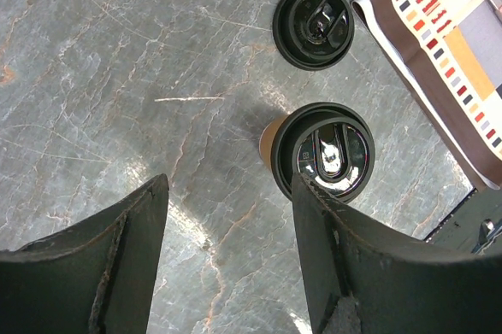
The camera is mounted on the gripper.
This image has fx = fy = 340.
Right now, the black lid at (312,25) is 24.6 cm from the gripper tips.
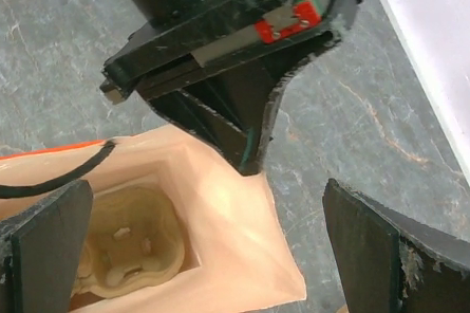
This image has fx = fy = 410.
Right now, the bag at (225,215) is 13.1 cm from the gripper tips.
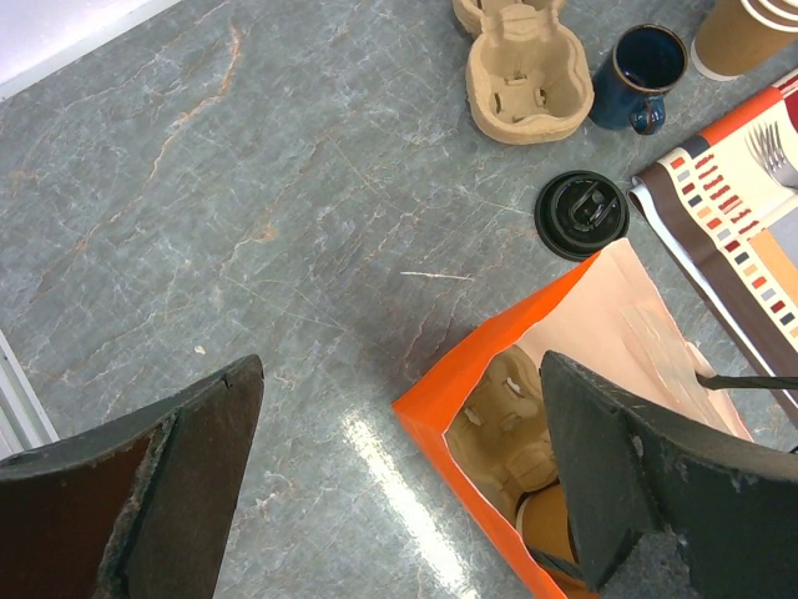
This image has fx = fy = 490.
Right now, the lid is 36.5 cm from the gripper tips.
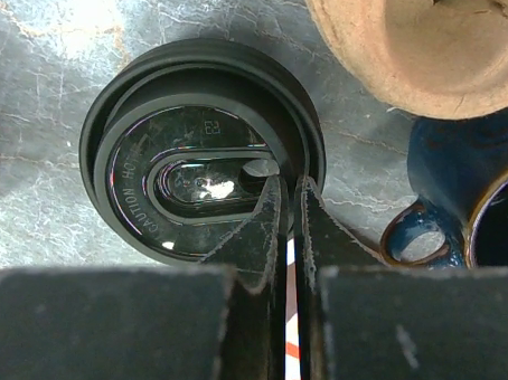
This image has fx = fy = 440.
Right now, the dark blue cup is 9.4 cm from the gripper tips.
